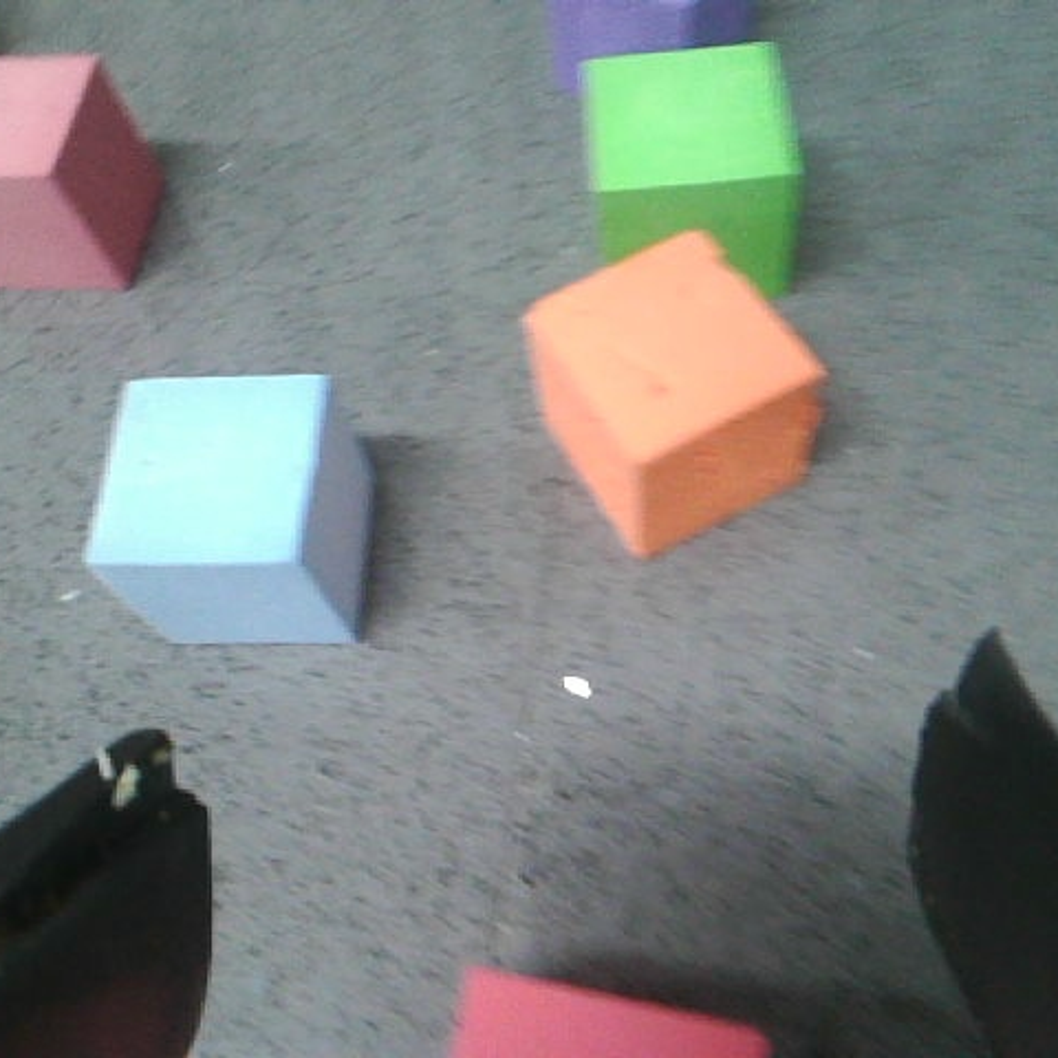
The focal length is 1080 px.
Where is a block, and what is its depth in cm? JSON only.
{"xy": [230, 530], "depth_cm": 29.5}
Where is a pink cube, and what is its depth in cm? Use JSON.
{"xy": [514, 1015], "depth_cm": 22.5}
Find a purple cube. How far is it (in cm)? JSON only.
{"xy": [596, 38], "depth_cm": 41.0}
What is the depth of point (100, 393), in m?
0.396
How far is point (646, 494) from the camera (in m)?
0.305
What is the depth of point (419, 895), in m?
0.298
